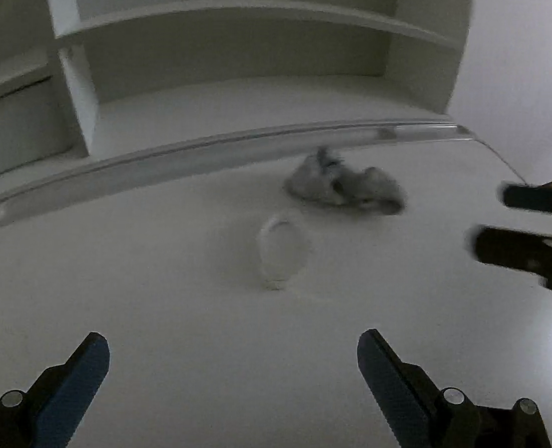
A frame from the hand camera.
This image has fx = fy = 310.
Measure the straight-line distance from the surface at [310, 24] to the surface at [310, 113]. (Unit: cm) 17.4 centimetres.
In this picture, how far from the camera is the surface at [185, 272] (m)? 0.178 metres.
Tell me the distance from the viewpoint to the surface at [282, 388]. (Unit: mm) 136 millimetres.
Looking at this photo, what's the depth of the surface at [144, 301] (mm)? 160 millimetres.
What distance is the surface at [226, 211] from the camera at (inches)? 8.5 inches.
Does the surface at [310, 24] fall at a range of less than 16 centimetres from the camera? No.
